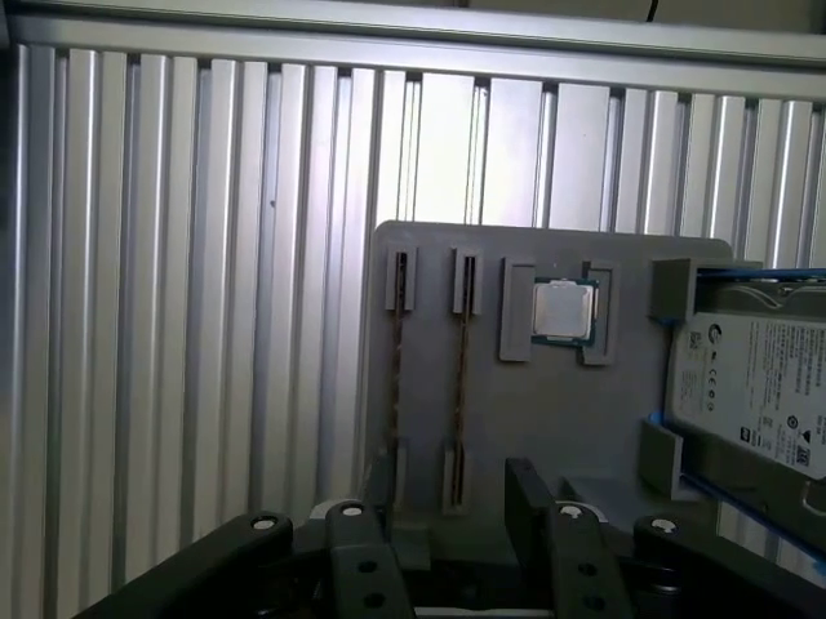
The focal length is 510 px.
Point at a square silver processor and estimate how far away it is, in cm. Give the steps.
Position in the image: (563, 302)
Endpoints: (533, 307), (592, 312)
Apparent span = √((592 − 533)² + (312 − 307)²) = 59 px
Actual span ≈ 3.2 cm
Distance = focal length × actual span ÷ apparent span = 510 × 3.2 ÷ 59 = 27.7 cm
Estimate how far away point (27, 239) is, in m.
0.290
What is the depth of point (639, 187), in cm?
29.4
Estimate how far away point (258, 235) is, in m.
0.292
